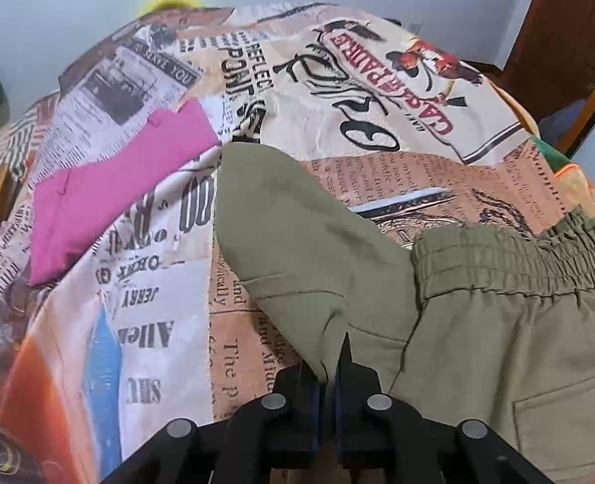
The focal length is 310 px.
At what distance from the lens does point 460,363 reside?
0.406ft

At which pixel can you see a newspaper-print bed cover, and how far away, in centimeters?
(137,318), 18.0 centimeters

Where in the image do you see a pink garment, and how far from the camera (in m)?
(112, 193), 0.260 m

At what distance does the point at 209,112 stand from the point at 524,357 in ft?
1.234

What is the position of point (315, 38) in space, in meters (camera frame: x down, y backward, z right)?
(-0.335, -0.419, 0.021)

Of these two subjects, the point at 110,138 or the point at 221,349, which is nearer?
the point at 221,349

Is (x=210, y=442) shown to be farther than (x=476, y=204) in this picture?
No

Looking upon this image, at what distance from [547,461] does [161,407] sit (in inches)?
8.45

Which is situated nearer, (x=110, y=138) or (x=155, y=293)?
(x=155, y=293)

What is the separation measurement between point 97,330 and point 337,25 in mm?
533

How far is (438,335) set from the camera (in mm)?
134

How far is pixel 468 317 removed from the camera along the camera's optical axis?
137 millimetres

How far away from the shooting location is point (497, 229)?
0.166 metres

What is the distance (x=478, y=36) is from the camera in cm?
143.1

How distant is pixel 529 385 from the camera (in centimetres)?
10.9

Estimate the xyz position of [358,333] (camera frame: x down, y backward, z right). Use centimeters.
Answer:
(4.3, -13.8, 2.8)

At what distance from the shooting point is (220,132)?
29.1 centimetres

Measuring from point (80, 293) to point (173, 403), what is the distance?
0.129 m

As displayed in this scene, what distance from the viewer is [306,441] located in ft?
0.207

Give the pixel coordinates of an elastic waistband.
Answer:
[524,257]
